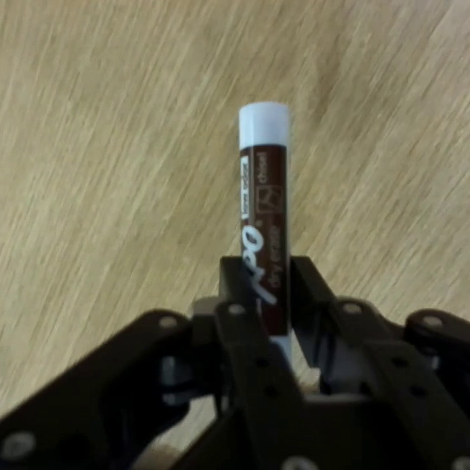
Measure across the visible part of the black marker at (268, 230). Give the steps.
True size ≈ 1.4 cm
Endpoints: (241, 230), (287, 230)
Size in the image = 287 - 241 = 46 px
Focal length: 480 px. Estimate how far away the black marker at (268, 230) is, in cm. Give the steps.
Distance from the camera = focal length * true size / size in the image = 480 * 1.4 / 46 = 14.6 cm
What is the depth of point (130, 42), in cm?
18.9
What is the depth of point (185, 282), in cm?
21.1
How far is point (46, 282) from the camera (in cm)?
22.9
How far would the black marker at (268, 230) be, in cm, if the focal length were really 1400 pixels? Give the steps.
Distance from the camera = focal length * true size / size in the image = 1400 * 1.4 / 46 = 42.6 cm
